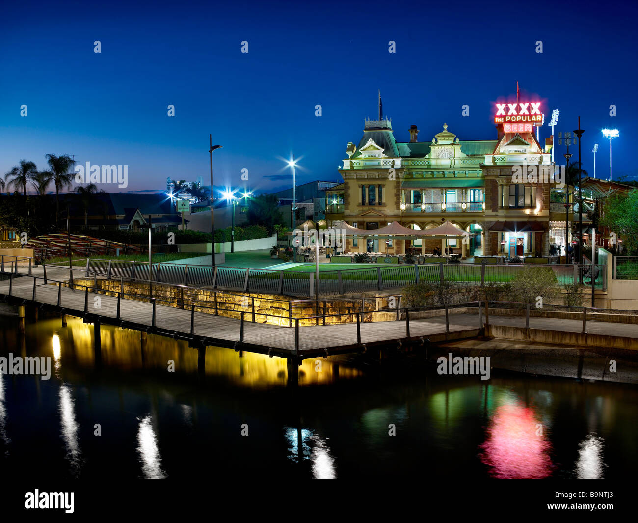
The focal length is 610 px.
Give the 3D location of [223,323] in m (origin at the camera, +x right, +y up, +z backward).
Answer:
(-3.40, -2.21, -21.66)

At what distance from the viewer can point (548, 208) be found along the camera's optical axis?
50.2 m

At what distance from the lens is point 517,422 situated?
53.1 feet

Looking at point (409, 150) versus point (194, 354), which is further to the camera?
point (409, 150)

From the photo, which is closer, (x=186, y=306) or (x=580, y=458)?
(x=580, y=458)

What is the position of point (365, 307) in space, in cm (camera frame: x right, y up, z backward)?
(198, -193, -2577)

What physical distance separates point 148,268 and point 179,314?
9899mm

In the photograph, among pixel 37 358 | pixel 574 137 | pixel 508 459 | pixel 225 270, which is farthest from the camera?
pixel 574 137

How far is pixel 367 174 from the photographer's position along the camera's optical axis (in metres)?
55.2

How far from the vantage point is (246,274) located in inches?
1083

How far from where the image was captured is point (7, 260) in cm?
4372

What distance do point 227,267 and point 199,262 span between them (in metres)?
15.3

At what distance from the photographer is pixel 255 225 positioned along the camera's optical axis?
253 feet

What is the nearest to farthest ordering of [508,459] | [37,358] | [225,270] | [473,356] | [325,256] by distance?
[508,459]
[473,356]
[37,358]
[225,270]
[325,256]

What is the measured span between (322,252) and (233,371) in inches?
1185

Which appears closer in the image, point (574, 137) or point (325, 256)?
point (574, 137)

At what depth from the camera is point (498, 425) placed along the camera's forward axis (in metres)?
16.1

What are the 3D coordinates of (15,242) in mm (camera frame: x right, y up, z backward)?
(-23915, 1469, -48125)

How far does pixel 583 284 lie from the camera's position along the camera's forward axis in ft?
88.3

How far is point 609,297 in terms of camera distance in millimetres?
25828

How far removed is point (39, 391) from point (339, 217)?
130 ft

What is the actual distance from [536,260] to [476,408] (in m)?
26.0

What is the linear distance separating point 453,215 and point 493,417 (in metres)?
37.6
